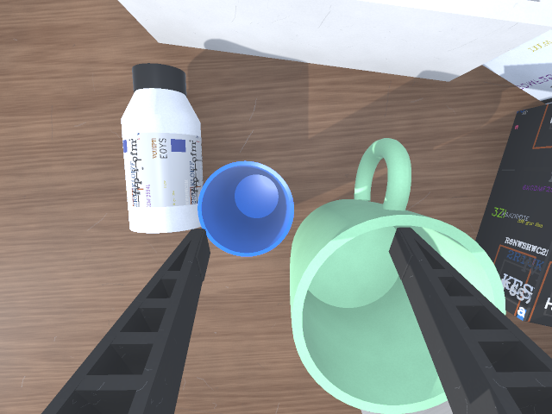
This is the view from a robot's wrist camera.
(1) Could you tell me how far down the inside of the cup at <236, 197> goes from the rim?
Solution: About 64 mm.
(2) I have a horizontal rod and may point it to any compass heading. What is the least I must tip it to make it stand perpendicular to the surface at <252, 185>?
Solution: About 90°.
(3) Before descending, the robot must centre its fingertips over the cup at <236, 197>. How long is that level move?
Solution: About 26 mm.
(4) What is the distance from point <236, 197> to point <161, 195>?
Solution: About 54 mm.
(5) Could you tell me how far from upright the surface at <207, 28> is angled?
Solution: About 0°.
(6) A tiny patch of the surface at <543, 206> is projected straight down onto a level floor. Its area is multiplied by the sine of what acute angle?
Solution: About 0°.
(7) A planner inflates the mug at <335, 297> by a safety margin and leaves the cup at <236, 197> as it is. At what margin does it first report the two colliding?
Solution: About 11 mm.
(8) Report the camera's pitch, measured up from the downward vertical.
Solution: About 8°.
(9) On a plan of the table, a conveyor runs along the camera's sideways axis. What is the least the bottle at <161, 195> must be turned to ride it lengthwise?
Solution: About 90°.
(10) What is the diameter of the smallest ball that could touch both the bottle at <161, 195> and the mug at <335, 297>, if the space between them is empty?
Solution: About 60 mm.
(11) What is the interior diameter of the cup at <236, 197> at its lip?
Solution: About 42 mm.
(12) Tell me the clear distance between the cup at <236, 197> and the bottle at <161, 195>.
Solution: About 14 mm.
